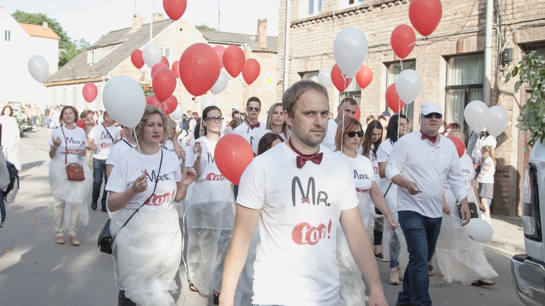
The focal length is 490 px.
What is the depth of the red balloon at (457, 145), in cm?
664.5
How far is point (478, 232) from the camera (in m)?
5.402
